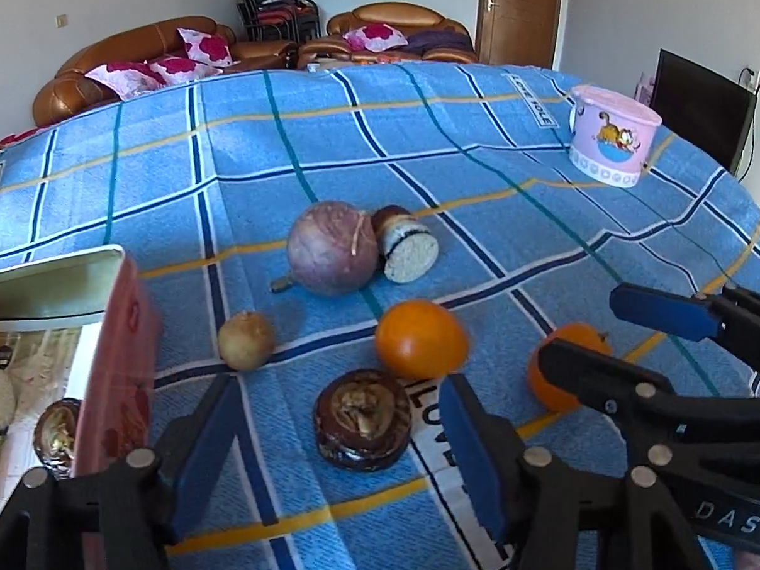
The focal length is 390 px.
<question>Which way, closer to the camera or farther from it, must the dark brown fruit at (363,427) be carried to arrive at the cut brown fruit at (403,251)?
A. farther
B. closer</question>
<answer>A. farther</answer>
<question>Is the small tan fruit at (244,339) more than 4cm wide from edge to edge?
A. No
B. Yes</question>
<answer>A. No</answer>
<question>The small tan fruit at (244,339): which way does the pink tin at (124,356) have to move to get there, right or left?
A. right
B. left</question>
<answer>A. right</answer>
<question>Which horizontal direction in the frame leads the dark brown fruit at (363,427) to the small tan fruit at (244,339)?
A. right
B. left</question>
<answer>B. left</answer>
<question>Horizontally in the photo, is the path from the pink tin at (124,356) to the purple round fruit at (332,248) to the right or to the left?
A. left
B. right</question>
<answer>B. right</answer>
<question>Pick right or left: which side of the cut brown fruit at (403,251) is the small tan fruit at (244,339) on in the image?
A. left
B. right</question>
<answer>A. left</answer>
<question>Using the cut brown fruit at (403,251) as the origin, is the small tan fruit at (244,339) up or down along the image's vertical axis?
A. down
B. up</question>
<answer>A. down</answer>
